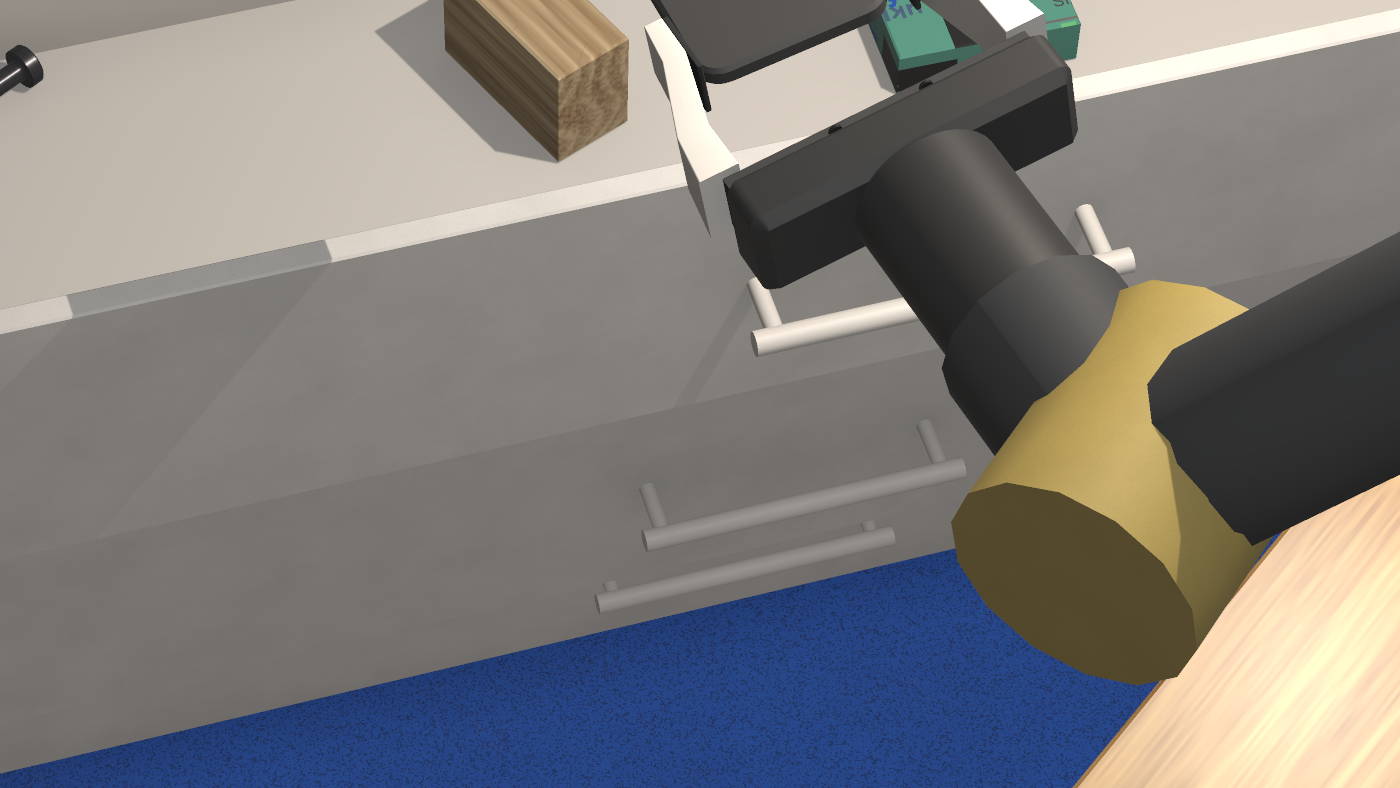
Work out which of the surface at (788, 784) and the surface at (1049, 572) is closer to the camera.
The surface at (1049, 572)
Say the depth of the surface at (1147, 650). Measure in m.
1.34m
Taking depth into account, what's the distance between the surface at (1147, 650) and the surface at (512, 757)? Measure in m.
1.06m
